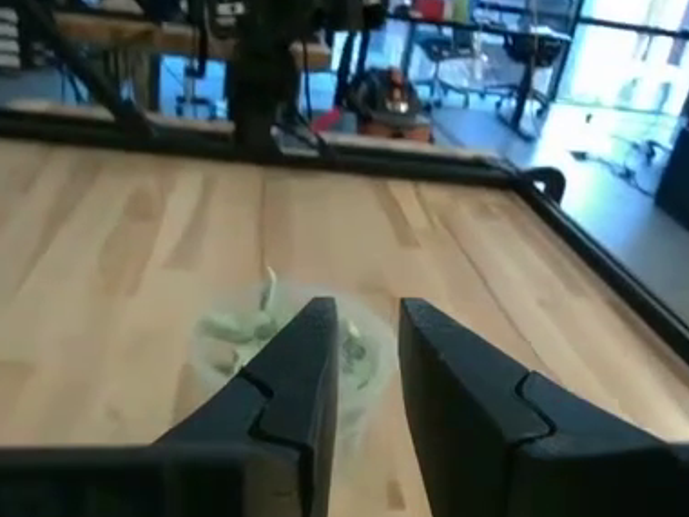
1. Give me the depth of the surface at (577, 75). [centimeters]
roughly 448.9 centimeters
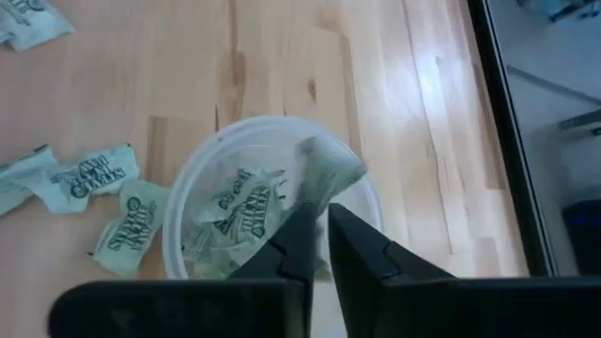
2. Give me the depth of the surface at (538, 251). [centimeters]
roughly 35.0 centimeters
